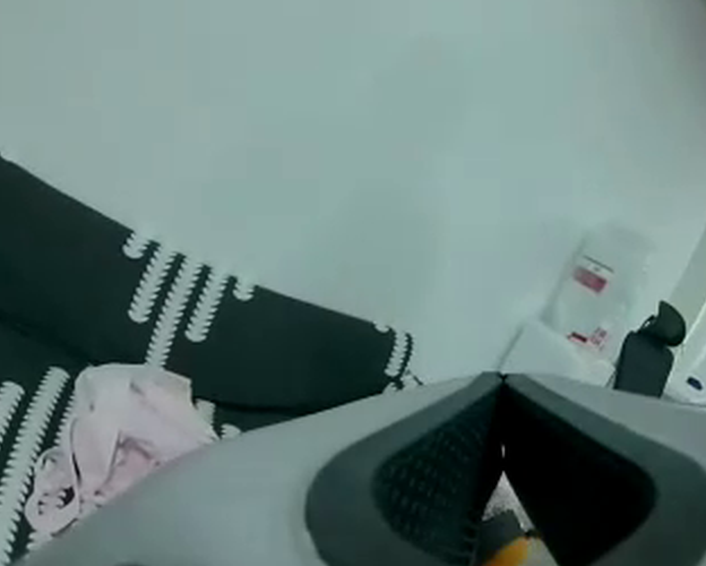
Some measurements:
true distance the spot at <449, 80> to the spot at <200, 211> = 0.70 meters
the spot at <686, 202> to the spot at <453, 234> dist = 1.59 meters
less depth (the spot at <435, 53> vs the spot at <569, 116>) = The spot at <435, 53>
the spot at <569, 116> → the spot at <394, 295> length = 0.85 meters
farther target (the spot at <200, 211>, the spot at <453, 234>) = The spot at <453, 234>
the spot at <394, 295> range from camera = 1.05 meters
